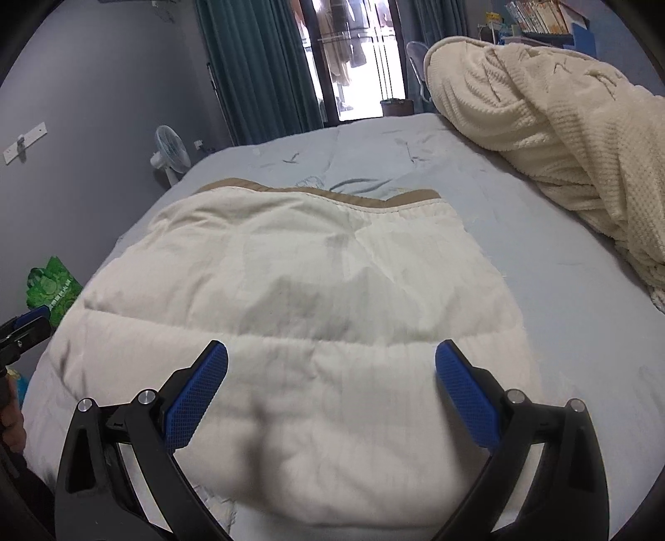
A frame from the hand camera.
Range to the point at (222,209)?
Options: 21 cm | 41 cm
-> 21 cm
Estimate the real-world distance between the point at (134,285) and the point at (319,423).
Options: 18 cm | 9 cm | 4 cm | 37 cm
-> 18 cm
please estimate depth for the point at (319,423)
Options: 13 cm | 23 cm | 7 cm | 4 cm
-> 13 cm
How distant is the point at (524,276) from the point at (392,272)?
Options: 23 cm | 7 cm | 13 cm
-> 23 cm
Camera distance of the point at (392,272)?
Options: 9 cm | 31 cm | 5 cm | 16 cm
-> 16 cm
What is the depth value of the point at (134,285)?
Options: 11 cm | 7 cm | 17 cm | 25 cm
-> 17 cm
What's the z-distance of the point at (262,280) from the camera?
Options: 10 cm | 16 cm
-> 16 cm
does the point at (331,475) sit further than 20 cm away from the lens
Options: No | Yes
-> No
